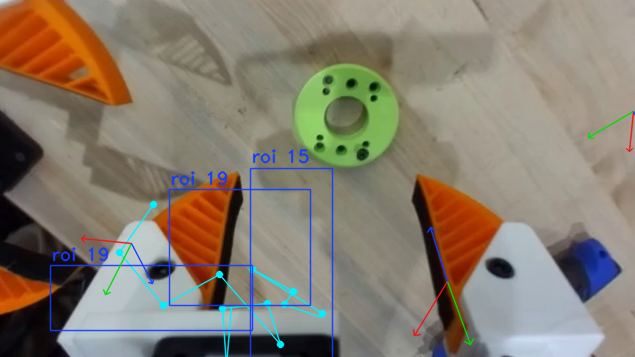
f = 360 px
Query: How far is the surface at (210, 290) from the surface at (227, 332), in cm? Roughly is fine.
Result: roughly 3 centimeters
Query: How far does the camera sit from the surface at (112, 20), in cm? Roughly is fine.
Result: roughly 30 centimeters
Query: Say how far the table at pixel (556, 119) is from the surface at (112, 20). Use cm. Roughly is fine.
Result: roughly 39 centimeters
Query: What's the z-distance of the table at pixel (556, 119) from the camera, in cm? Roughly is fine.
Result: roughly 32 centimeters
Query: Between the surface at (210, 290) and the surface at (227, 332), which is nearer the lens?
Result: the surface at (227, 332)
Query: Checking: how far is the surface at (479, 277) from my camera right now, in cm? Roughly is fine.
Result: roughly 11 centimeters
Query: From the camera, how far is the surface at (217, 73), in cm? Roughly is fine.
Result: roughly 32 centimeters
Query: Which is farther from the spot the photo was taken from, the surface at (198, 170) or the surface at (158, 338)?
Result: the surface at (198, 170)
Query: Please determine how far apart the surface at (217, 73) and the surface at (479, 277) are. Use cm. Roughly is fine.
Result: roughly 27 centimeters
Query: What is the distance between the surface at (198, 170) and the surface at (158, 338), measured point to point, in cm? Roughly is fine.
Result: roughly 27 centimeters
